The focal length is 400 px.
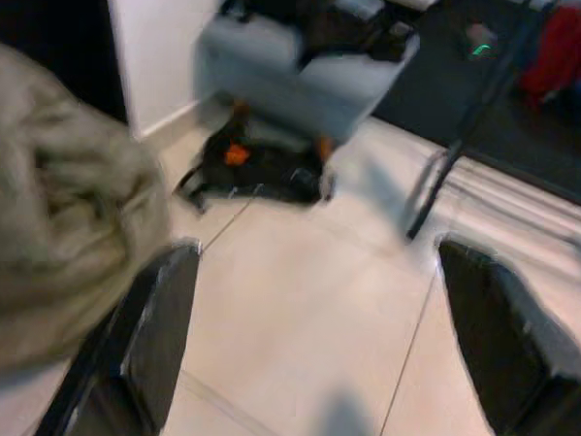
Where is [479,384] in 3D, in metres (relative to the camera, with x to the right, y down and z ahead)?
(0.040, 0.035, 0.083)

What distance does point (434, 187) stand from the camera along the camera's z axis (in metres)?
1.18

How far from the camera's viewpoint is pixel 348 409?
886 mm

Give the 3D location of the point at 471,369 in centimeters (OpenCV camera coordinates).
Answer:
(4.0, 3.3, 8.6)

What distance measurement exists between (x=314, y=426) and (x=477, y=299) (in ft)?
2.92

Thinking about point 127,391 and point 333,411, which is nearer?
point 127,391

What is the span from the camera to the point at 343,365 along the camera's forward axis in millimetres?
944

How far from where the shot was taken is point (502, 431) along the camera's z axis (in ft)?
0.25

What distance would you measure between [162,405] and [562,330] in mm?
78

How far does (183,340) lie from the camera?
98 mm

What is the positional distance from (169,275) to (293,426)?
2.907 feet

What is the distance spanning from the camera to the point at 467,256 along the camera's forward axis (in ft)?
0.30

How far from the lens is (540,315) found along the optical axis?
7.2 centimetres

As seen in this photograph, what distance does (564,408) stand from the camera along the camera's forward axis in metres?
0.06

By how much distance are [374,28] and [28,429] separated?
1.30 m

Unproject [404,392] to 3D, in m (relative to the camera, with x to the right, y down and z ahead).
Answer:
(0.268, 0.409, 0.921)

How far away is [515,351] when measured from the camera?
7.0 centimetres

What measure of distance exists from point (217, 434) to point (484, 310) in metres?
0.90

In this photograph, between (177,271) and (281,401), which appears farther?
(281,401)

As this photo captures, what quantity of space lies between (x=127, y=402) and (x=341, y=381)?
93.0cm

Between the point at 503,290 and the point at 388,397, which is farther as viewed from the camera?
the point at 388,397
